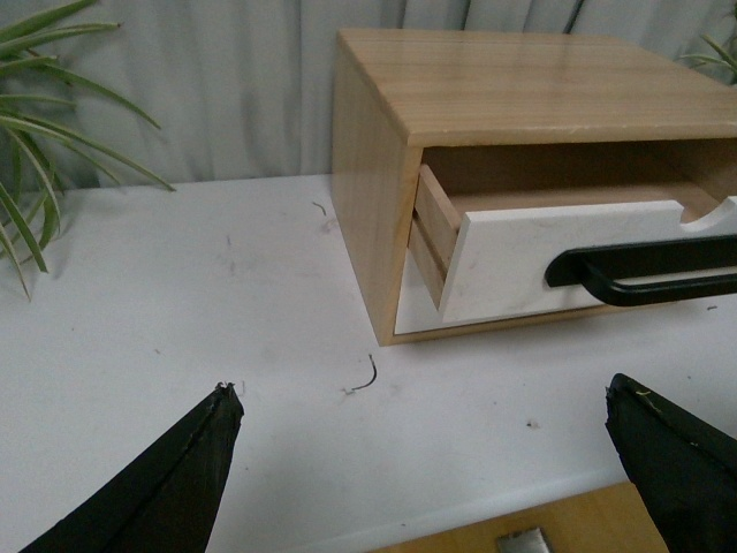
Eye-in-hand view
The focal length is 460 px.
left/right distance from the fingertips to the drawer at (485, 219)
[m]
Right 0.05 m
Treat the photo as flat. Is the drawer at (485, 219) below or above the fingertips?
Above
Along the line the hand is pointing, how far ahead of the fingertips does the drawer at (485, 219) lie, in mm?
152 mm
